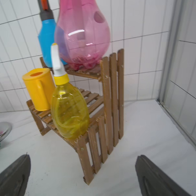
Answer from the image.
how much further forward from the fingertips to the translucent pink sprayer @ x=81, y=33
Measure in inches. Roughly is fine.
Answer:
8
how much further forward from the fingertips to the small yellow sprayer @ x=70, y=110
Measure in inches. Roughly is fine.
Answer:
6
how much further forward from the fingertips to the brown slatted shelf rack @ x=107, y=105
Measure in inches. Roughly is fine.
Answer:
7
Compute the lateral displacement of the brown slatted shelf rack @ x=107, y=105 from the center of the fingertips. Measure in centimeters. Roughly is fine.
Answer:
6 to the right
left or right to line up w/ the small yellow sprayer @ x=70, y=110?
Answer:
left
